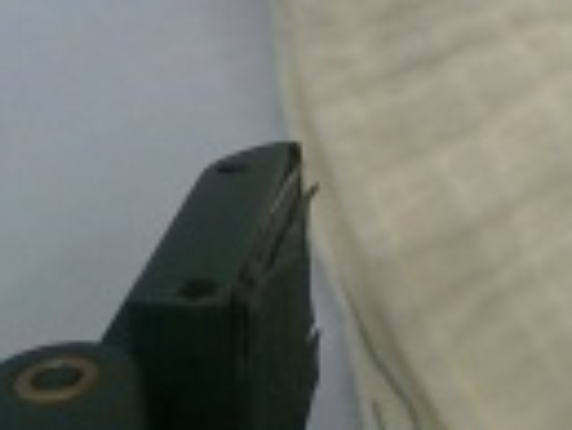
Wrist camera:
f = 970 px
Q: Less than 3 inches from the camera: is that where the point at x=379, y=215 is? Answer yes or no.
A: no
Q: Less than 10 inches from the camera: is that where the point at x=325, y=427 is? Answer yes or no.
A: yes
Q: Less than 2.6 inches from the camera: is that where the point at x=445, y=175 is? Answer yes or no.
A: no
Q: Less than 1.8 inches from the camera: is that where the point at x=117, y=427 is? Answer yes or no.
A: no
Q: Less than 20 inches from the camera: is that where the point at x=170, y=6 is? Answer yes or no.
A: yes
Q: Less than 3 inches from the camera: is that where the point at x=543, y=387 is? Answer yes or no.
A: no
